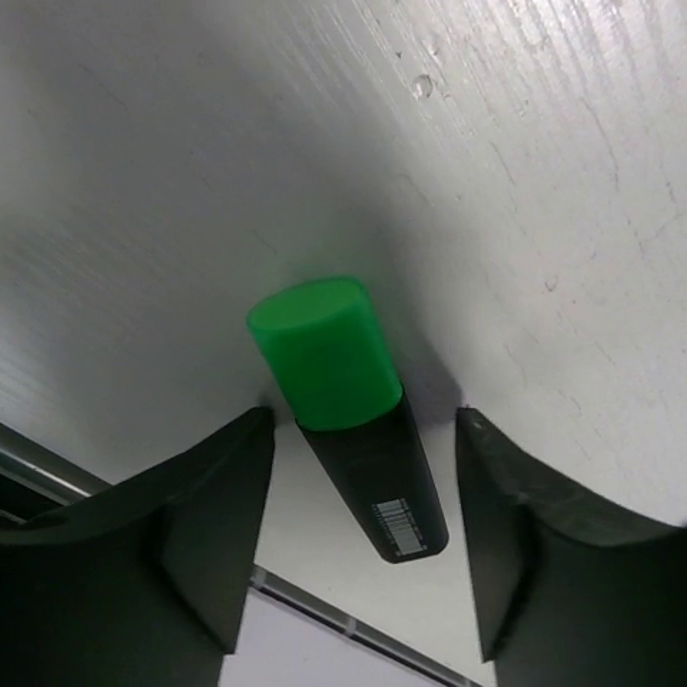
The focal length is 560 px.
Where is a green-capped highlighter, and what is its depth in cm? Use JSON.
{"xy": [317, 335], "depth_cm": 11.5}
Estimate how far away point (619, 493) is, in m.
0.186
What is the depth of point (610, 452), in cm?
17.1
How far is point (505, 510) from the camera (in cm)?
7.7
